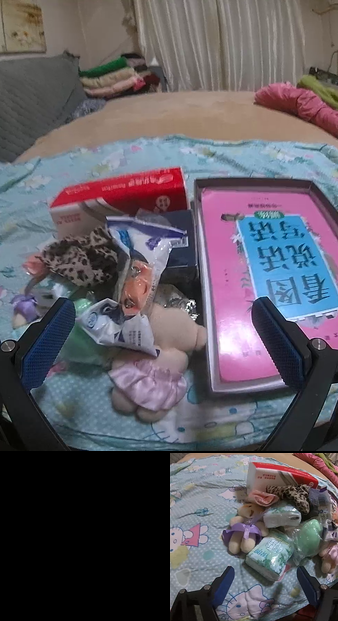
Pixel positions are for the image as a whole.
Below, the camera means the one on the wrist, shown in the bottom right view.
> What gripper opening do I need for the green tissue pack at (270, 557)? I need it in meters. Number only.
0.048
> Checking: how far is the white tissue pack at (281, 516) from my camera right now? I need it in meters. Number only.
0.129
